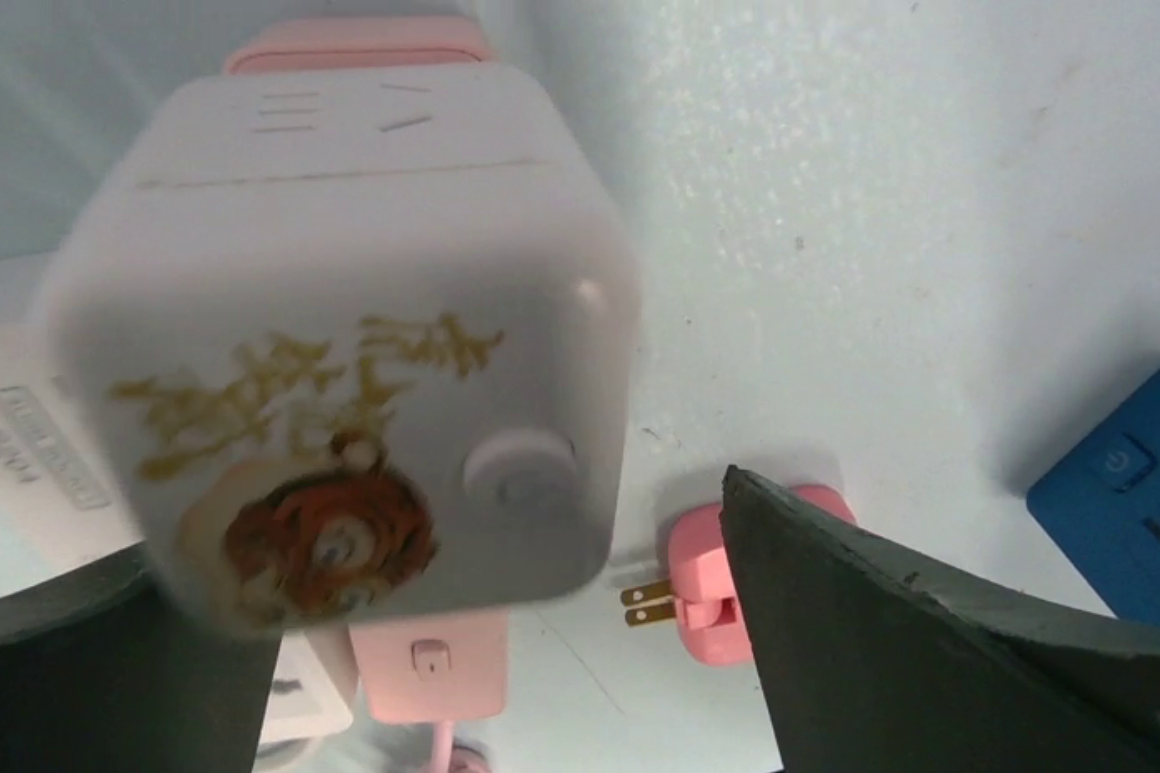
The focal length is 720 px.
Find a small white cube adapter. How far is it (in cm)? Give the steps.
Location: (339, 307)
Opposite edges: (67, 376), (638, 308)
Size in the image = sqrt((638 - 67)^2 + (376 - 308)^2) = 575 px
Real size ≈ 5.3 cm
Distance from the camera = focal length * real size / size in the image = 720 * 5.3 / 575 = 6.6 cm
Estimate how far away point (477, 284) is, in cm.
6.4
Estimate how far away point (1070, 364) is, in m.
0.191
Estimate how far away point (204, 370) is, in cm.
6.5
